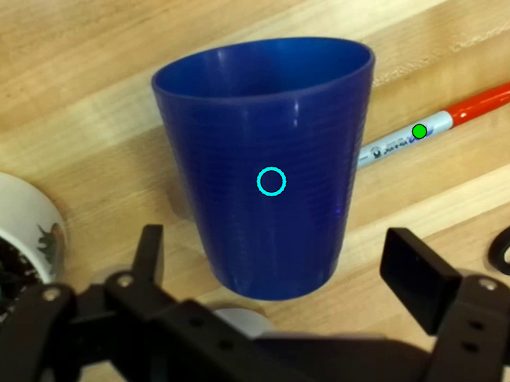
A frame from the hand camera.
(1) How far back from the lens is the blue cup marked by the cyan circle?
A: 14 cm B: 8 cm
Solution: A
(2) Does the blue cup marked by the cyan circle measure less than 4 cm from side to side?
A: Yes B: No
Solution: B
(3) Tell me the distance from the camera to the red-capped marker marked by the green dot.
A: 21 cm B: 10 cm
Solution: A
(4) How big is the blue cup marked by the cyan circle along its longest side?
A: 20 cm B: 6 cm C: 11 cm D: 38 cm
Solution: C
